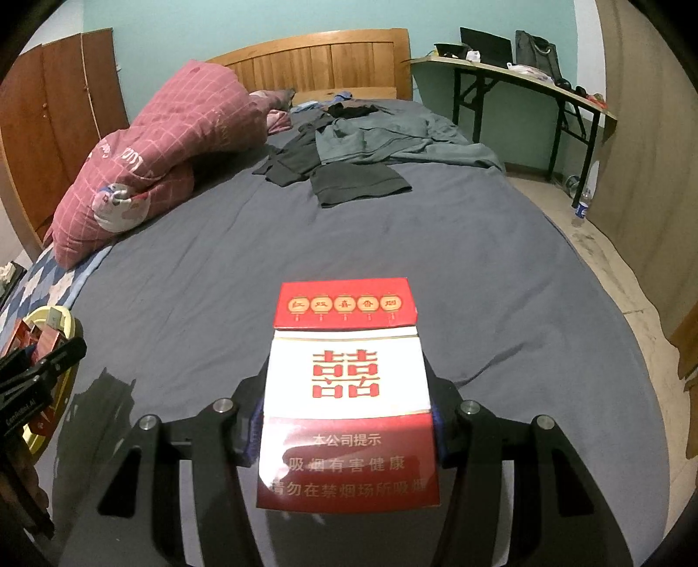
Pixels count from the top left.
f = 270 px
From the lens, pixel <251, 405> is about 3.2 in away.
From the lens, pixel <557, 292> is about 7.9 in away.
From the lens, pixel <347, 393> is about 3.4 in away.
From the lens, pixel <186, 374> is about 7.4 in away.
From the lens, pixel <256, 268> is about 10.8 in away.
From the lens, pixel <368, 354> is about 3.8 in away.
